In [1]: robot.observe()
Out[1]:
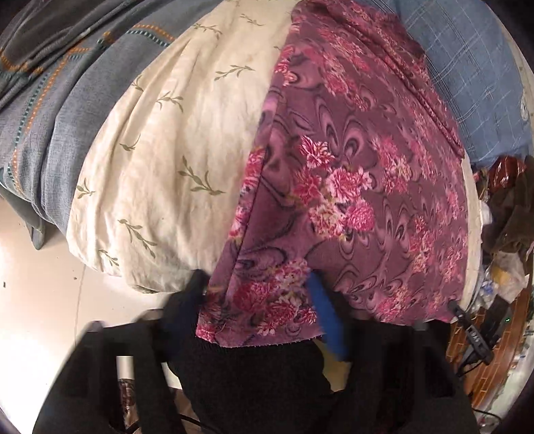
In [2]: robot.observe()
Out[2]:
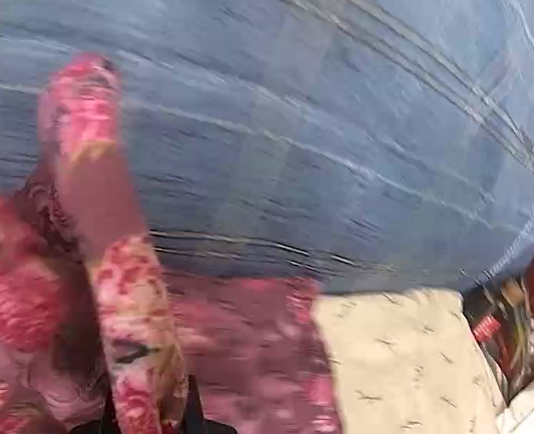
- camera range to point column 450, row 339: 42.6 centimetres
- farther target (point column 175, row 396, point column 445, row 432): point column 445, row 432
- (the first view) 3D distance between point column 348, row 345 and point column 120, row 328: 8.7 centimetres
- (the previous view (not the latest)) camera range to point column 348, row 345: 6.6 centimetres
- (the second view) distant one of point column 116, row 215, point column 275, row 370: point column 275, row 370
